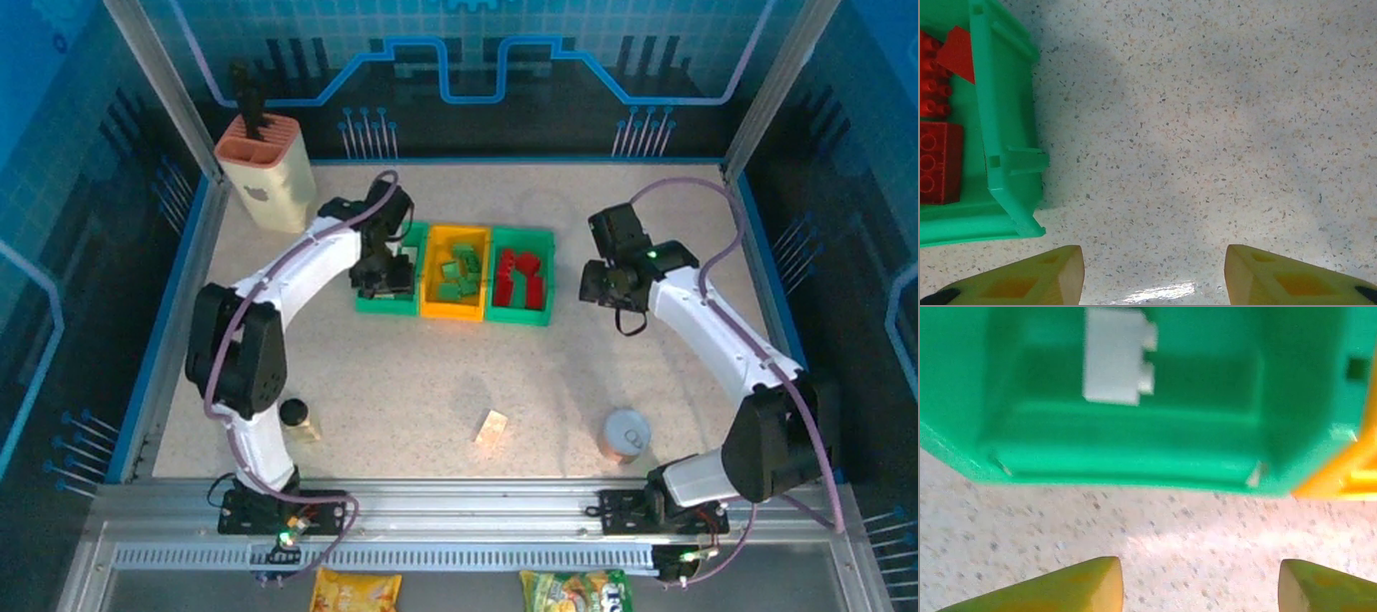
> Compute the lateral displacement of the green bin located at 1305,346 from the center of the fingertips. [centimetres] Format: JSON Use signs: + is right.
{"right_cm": 3.2}
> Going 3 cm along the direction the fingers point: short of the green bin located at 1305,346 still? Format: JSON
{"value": true}
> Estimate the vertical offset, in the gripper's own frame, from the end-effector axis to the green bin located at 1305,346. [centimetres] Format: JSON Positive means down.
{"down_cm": -4.3}
